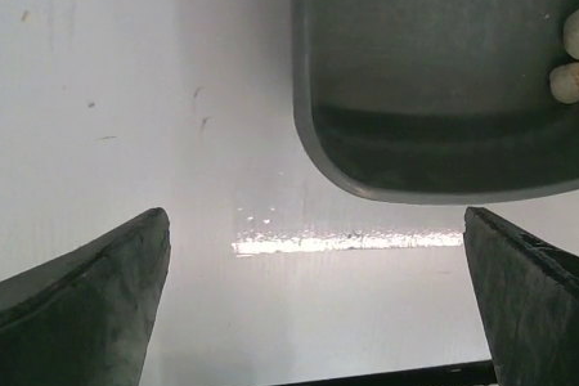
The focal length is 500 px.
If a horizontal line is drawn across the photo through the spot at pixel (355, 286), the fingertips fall above it.
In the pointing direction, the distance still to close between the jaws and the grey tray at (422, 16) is 20.3cm.
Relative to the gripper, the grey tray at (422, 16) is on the right.
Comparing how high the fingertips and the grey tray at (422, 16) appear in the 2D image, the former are lower.
